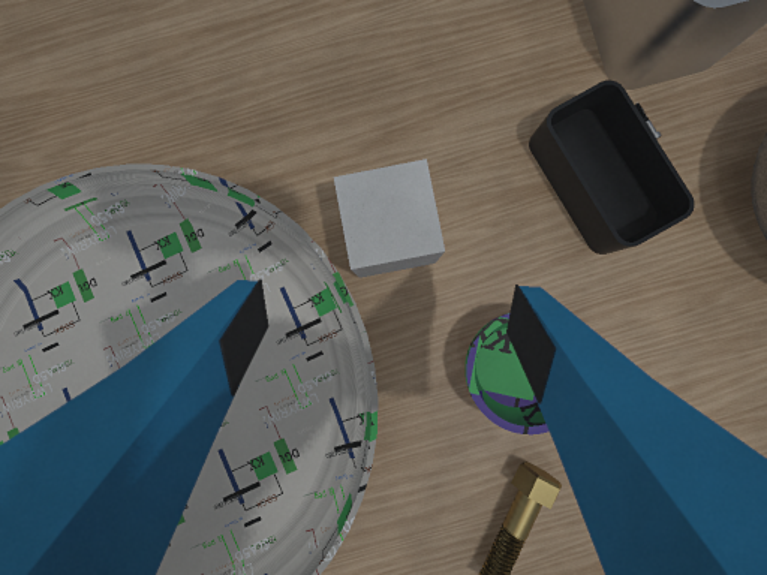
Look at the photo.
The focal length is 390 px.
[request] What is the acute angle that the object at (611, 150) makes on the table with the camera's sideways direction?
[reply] approximately 61°
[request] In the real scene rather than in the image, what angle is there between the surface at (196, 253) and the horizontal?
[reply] approximately 0°
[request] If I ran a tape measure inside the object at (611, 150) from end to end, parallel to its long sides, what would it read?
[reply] approximately 6.9 cm
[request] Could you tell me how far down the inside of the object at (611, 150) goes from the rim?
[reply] approximately 2.2 cm
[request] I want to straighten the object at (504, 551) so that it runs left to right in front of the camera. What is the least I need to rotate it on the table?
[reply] approximately 63°
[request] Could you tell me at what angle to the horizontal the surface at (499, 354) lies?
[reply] approximately 0°
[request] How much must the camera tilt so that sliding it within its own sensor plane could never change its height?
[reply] approximately 4°
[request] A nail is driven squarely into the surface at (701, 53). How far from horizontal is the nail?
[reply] approximately 0°
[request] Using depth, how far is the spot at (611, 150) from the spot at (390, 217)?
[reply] approximately 12.7 cm
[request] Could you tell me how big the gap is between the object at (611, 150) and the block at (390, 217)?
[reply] approximately 6.0 cm
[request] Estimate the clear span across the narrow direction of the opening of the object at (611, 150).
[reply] approximately 3.6 cm
